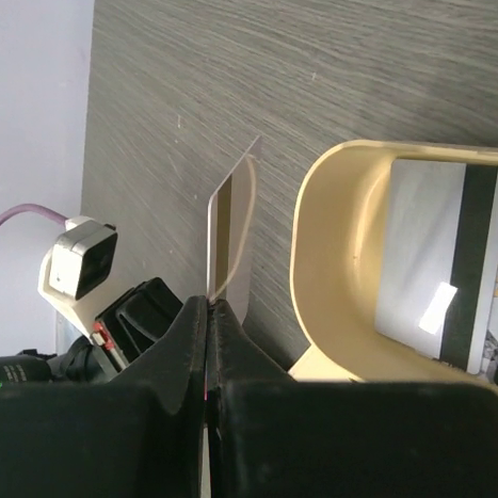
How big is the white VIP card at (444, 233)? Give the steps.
Real size ≈ 8.4 cm
Opposite edges: (432, 356), (452, 163)
Apparent size = sqrt((452 - 432)^2 + (356 - 163)^2) = 194 px
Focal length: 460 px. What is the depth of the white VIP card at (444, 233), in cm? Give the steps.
Distance from the camera = focal length * real size / apparent size = 460 * 8.4 / 194 = 19.9 cm
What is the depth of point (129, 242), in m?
0.518
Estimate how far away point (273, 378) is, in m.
0.081
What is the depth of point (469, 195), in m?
0.182
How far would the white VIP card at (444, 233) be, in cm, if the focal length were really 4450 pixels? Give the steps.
Distance from the camera = focal length * real size / apparent size = 4450 * 8.4 / 194 = 192.7 cm
